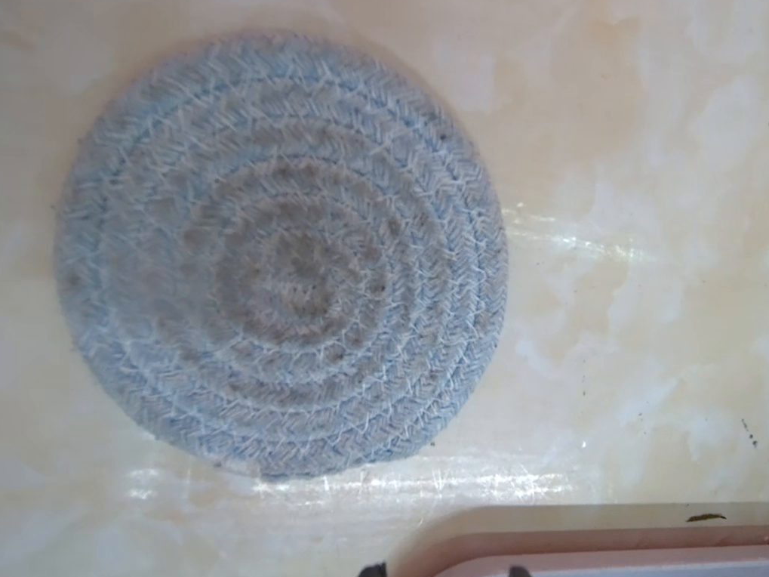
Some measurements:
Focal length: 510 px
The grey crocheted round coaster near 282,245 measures 11.1 cm across.
